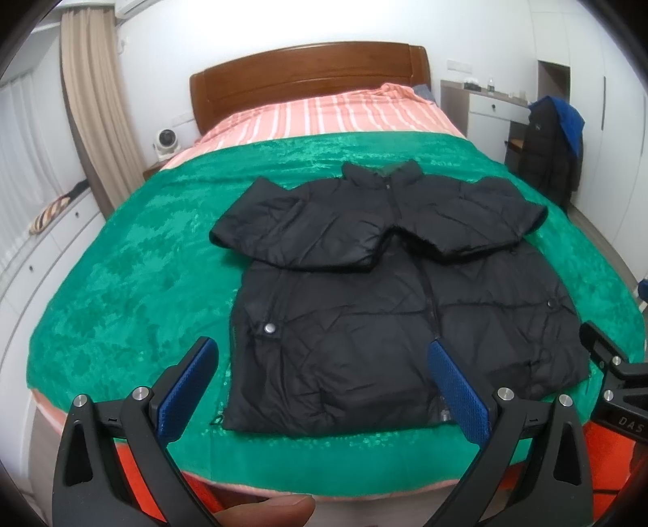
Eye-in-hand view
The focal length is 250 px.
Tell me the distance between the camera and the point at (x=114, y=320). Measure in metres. 0.338
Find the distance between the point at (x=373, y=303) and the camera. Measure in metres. 0.284
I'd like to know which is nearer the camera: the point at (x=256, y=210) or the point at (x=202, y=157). point at (x=256, y=210)
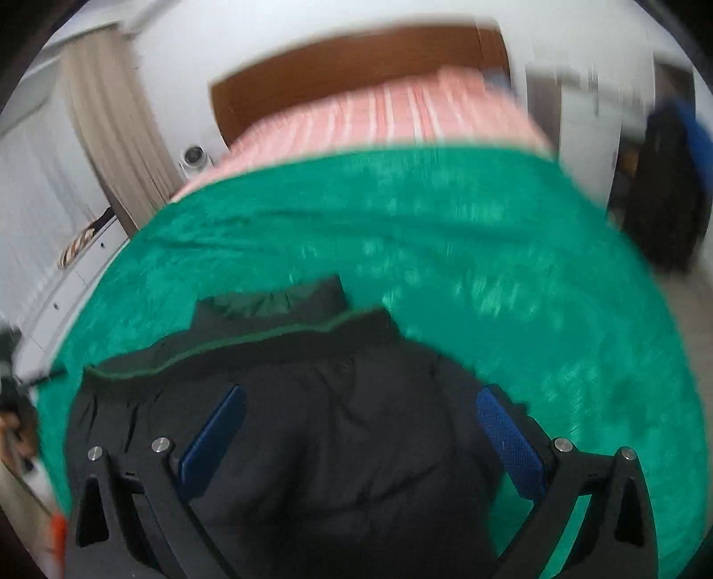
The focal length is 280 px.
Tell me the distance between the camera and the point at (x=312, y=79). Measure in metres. 1.119
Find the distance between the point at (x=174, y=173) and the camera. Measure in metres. 1.713
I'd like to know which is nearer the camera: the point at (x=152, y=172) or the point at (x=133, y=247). point at (x=133, y=247)
